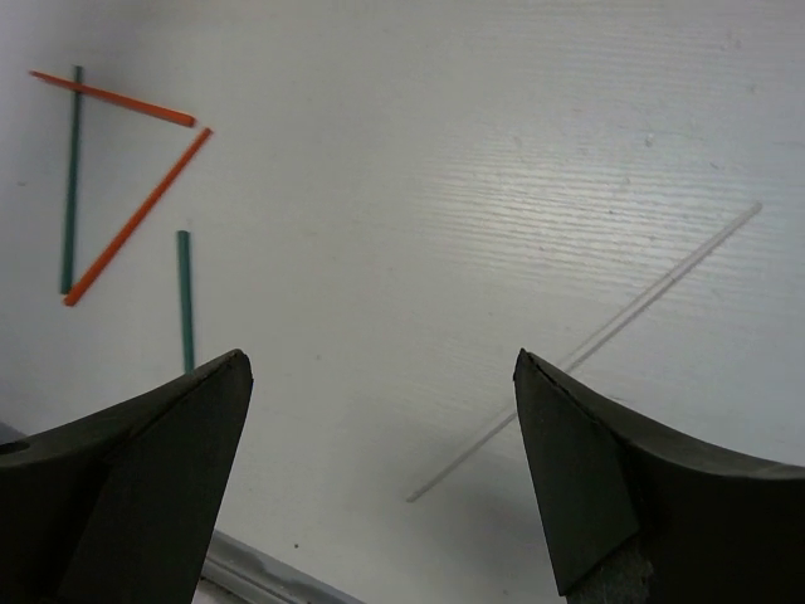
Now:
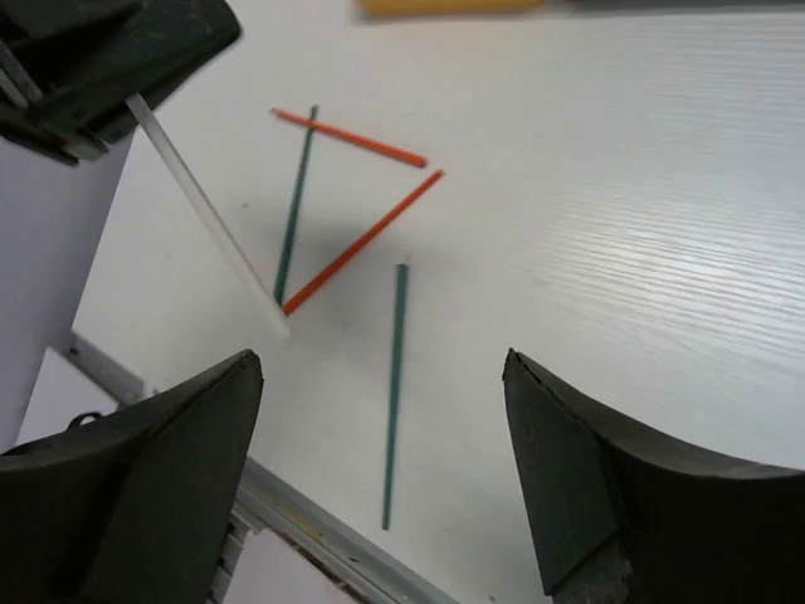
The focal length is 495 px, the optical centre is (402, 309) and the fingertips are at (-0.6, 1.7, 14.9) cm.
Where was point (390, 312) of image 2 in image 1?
[177, 281]
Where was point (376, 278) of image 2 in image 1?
[160, 248]
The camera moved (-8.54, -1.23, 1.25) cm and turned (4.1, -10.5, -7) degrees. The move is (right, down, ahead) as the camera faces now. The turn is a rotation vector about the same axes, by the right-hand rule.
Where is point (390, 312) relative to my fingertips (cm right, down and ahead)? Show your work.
In image 1: (177, 281)
Lens distortion: small
With the camera's turn undone = (177, 281) rotated by (-4.1, 10.5, 7) degrees = (282, 297)
Shift in x = 282 − 390 = -108 px
Pixels from centre = 282 − 402 = -120 px
Depth = (focal length × move right − pixels from centre × move ahead) / shift = (495 × (-8.54) − (-120) × 1.25) / (-108) = (-4227.3 − (-150)) / (-108) = -4077.3 / (-108) = 37.8 cm
Right of the camera = (x − centre x) × depth / focal length = (390 − 402) × 37.8 / 495 = -0.9 cm
Down from the camera = (y − centre y) × depth / focal length = (312 − 309) × 37.8 / 495 = 0.2 cm
Offset = (right, down, depth) − fingertips = (-0.9, 0.2, 37.8) − (-0.6, 1.7, 14.9) = (-0.3, -1.5, 22.9) cm
Between the fingers? no
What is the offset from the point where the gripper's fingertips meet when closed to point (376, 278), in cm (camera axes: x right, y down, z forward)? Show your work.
In image 1: (160, 248)
Lens distortion: small
With the camera's turn undone = (160, 248) rotated by (-4.1, 10.5, 7) degrees = (272, 265)
Shift in x = 272 − 376 = -104 px
Pixels from centre = 272 − 402 = -130 px
Depth = (focal length × move right − pixels from centre × move ahead) / shift = (495 × (-8.54) − (-130) × 1.25) / (-104) = (-4227.3 − (-162.5)) / (-104) = -4064.8 / (-104) = 39.1 cm
Right of the camera = (x − centre x) × depth / focal length = (376 − 402) × 39.1 / 495 = -2.1 cm
Down from the camera = (y − centre y) × depth / focal length = (278 − 309) × 39.1 / 495 = -2.4 cm
Offset = (right, down, depth) − fingertips = (-2.1, -2.4, 39.1) − (-0.6, 1.7, 14.9) = (-1.5, -4.1, 24.2) cm
Between the fingers? no
